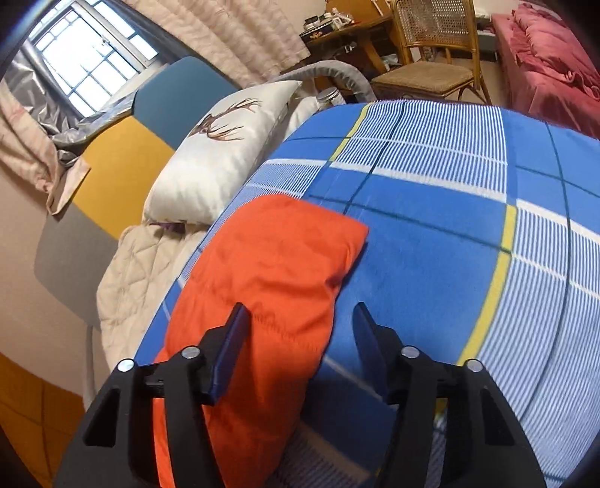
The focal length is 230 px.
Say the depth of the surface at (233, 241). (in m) 0.154 metres
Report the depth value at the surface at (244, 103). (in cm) 53.3 centimetres
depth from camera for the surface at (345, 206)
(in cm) 16.9 centimetres
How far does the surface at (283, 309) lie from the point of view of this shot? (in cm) 11.7 centimetres
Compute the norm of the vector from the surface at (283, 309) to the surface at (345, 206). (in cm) 9.3 centimetres
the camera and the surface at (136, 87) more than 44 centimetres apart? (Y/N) Y
